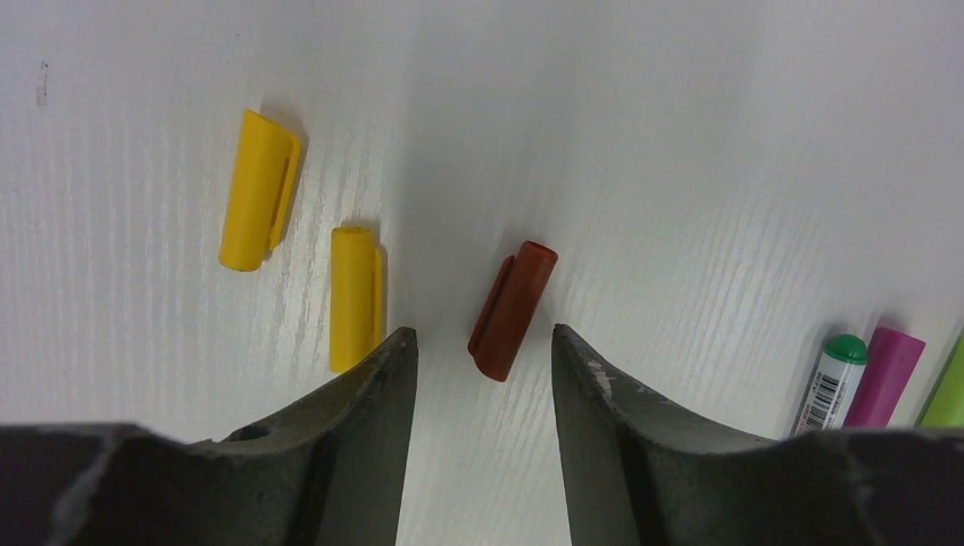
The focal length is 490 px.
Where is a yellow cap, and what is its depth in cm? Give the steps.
Location: (269, 147)
Opposite edges: (248, 269), (273, 121)
Apparent size = √((273 - 248)² + (269 - 121)²) = 150 px
Physical size ≈ 4.0 cm
Depth = focal length × physical size / apparent size = 490 × 4.0 / 150 = 13.1 cm
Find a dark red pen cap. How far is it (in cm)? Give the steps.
Location: (507, 313)
Opposite edges: (482, 372), (537, 243)
Apparent size = √((537 - 482)² + (372 - 243)²) = 140 px
Physical size ≈ 4.2 cm
Depth = focal length × physical size / apparent size = 490 × 4.2 / 140 = 14.7 cm
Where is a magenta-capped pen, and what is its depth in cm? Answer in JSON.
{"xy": [895, 349], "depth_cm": 15.5}
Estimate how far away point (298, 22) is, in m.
0.124
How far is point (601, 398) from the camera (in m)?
0.088
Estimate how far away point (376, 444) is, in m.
0.092
